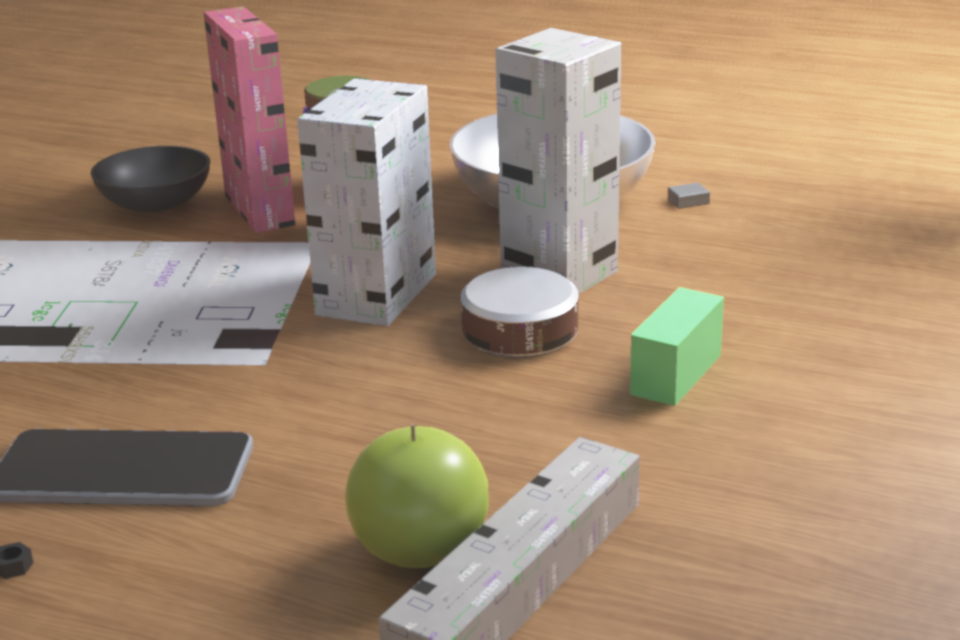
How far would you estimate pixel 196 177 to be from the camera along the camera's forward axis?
1.27m

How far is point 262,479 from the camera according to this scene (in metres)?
0.90

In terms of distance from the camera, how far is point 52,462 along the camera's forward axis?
0.91 meters

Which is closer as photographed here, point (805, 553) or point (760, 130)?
point (805, 553)

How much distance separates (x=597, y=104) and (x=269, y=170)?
308 millimetres

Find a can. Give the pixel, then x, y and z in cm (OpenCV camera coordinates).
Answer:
[519, 312], at (2.8, -0.5, 101.4)

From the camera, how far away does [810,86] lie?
5.044 feet

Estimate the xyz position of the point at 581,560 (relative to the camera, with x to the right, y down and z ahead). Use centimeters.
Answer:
(5.7, 13.5, 81.2)

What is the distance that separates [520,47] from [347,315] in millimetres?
236

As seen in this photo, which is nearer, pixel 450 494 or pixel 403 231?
pixel 450 494

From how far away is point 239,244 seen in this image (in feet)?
3.99

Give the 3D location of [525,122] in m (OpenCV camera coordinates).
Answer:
(0.033, -0.145, 1.066)

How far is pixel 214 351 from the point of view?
1050 millimetres

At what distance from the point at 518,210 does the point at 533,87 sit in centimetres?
10.2

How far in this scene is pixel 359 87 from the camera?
108.1 centimetres

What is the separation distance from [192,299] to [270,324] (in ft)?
0.27

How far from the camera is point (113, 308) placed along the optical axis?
1.12 m

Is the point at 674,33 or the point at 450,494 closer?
the point at 450,494
